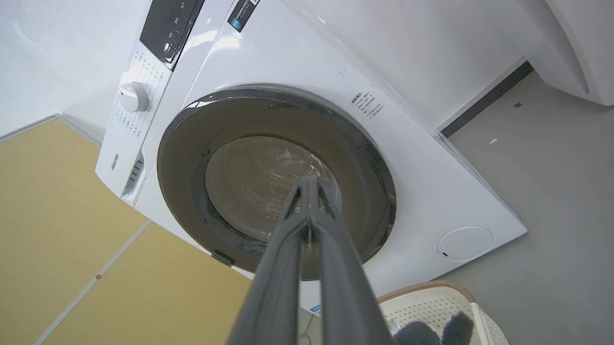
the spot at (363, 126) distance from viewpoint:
40.0 cm
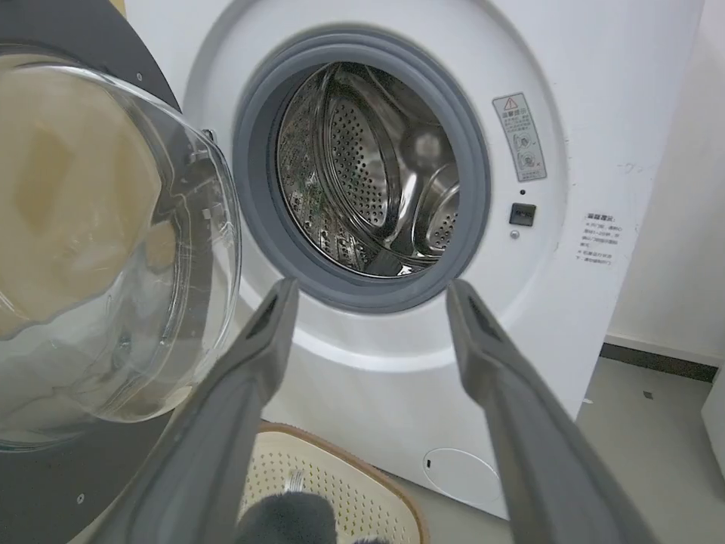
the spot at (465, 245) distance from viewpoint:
39.9 cm
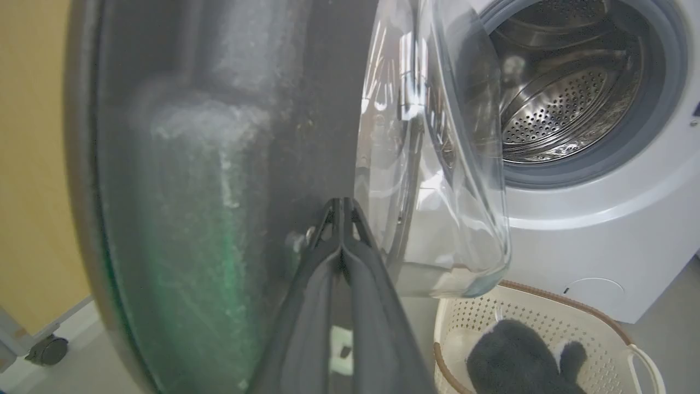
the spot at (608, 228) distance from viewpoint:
45.8 cm
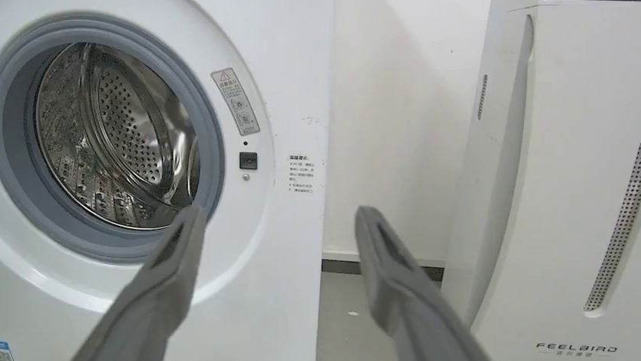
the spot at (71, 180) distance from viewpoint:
61.1 cm
